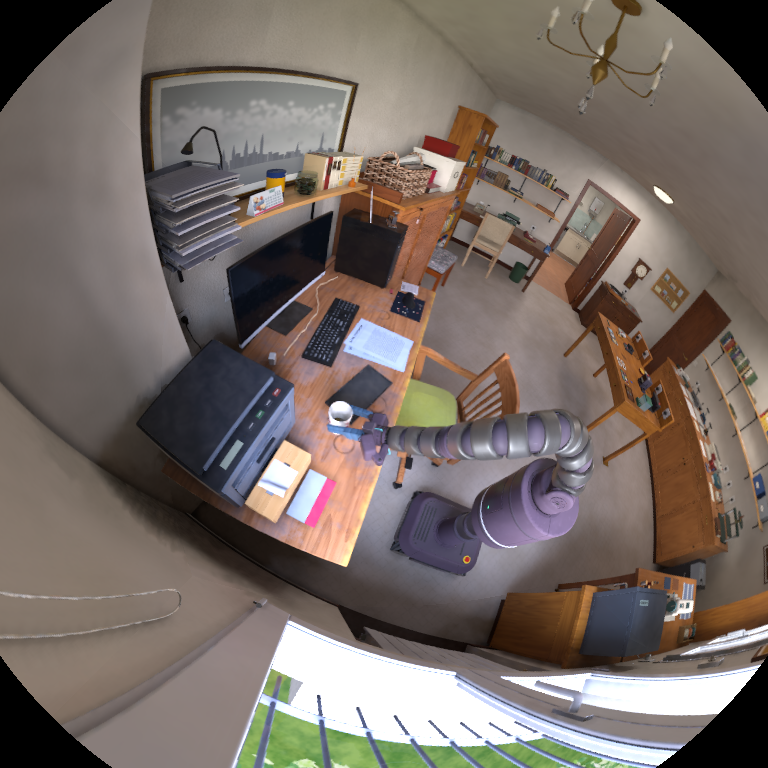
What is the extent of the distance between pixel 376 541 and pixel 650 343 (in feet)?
19.374

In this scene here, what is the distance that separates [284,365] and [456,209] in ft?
10.636

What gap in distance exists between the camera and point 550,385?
2764mm

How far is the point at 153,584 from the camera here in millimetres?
268

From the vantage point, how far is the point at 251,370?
801 mm

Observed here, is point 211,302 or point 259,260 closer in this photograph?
point 259,260

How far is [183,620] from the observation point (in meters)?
0.232

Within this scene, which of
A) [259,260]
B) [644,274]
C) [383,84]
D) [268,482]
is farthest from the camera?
[644,274]

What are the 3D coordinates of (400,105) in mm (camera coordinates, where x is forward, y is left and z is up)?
(1291, -115, 1938)

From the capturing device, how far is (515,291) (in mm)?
3830

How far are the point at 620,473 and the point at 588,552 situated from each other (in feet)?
3.798

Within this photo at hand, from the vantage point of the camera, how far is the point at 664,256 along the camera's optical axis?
263.6cm

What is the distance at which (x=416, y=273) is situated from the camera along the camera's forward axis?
8.523 ft

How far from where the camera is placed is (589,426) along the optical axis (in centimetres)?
213.2

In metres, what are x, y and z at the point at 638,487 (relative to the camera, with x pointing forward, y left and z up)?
(2.245, -3.027, -1.231)

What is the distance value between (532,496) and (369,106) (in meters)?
2.128

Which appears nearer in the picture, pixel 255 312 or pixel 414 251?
pixel 255 312

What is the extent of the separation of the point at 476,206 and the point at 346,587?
468.4cm

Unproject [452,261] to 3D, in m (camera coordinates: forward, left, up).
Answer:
(2.847, -0.750, 1.341)

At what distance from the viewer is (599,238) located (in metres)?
3.714

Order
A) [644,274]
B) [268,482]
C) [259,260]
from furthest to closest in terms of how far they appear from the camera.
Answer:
[644,274] > [259,260] > [268,482]

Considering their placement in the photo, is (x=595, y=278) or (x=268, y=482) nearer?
(x=268, y=482)

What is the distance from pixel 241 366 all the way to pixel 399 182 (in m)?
1.384
